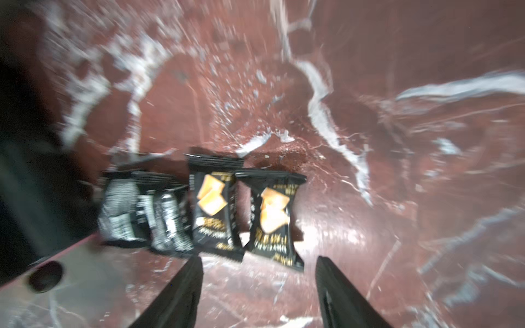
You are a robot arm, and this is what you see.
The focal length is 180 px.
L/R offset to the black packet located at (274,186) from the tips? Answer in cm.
Right by 1.1 centimeters
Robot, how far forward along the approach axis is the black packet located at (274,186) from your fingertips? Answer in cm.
4.7 centimeters
